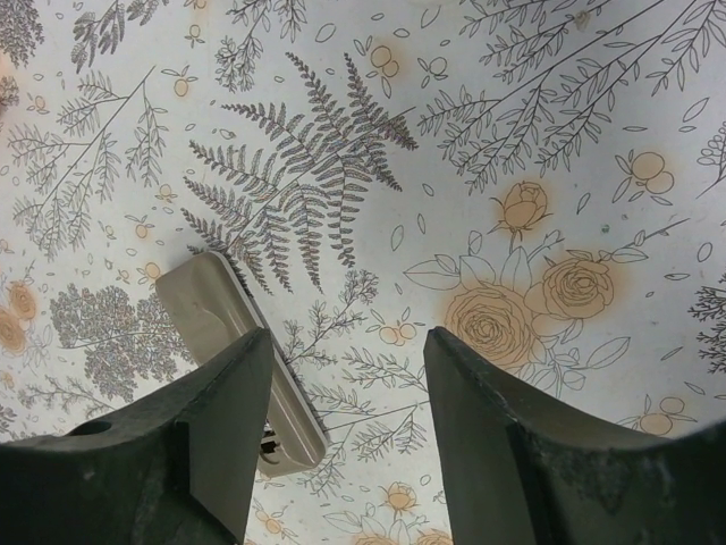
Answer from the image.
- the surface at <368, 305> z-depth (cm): 24.1
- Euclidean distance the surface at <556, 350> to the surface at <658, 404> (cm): 4.5
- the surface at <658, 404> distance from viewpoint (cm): 20.2
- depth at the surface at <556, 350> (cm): 21.2
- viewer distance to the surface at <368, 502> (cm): 28.2
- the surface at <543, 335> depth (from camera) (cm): 21.2
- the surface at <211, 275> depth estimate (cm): 25.2
